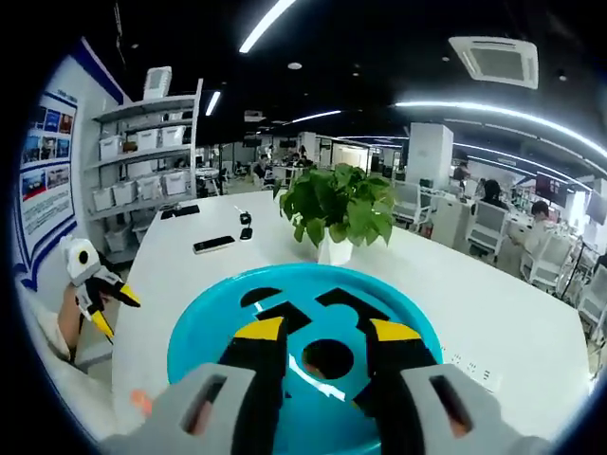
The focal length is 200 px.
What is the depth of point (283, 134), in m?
5.994
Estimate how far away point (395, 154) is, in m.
5.270
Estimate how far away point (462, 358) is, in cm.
26.4
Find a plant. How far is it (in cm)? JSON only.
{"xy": [344, 201], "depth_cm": 51.4}
